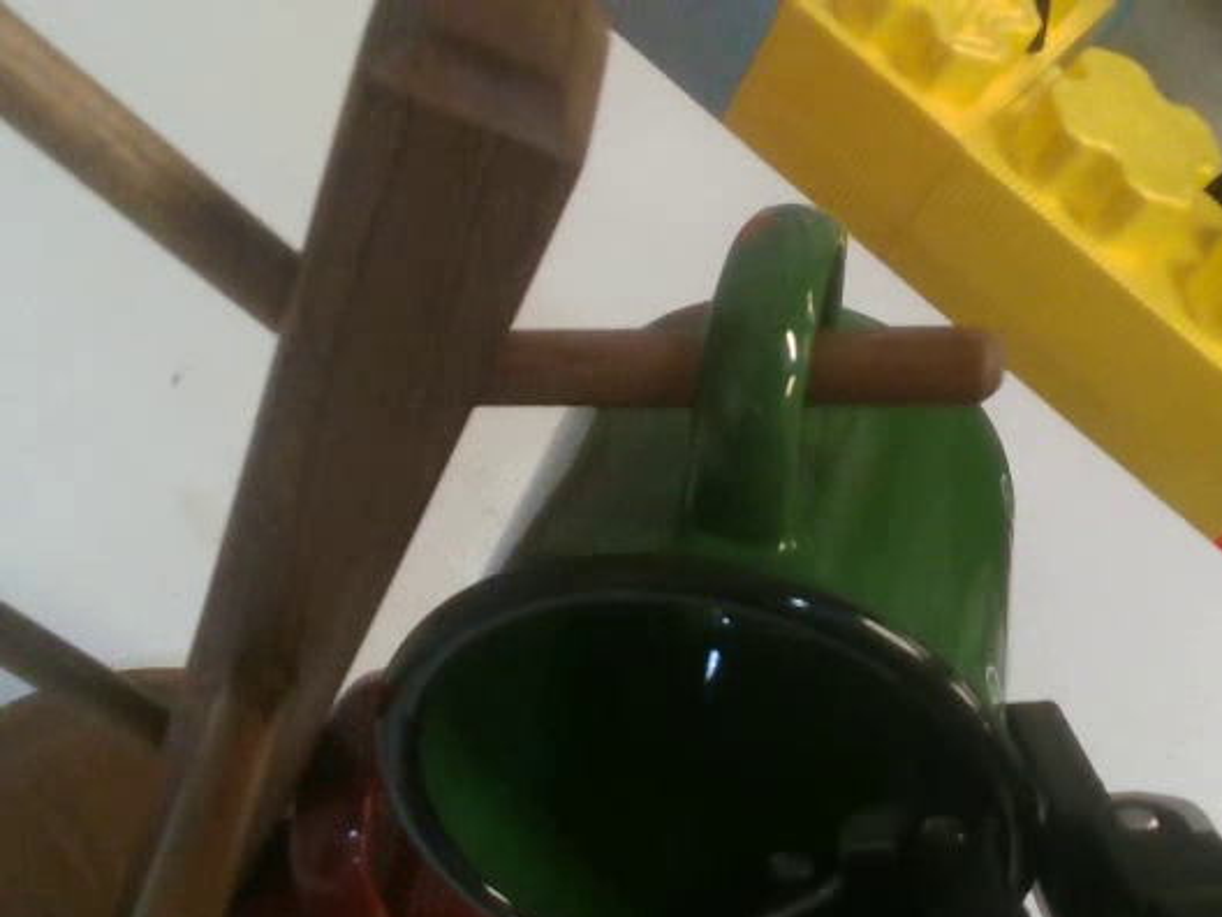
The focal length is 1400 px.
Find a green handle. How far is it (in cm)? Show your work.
Location: (764, 369)
Opposite edges: (699, 361), (806, 382)
Span in pixels = √((806 - 699)² + (382 - 361)²) = 109 px
Physical span ≈ 1.2 cm
Depth = focal length × physical span / span in pixels = 1400 × 1.2 / 109 = 15.4 cm
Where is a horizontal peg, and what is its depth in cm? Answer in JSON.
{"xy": [892, 364], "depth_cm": 15.5}
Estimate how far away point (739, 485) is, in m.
0.153
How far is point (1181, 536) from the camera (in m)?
0.606
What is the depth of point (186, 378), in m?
0.443
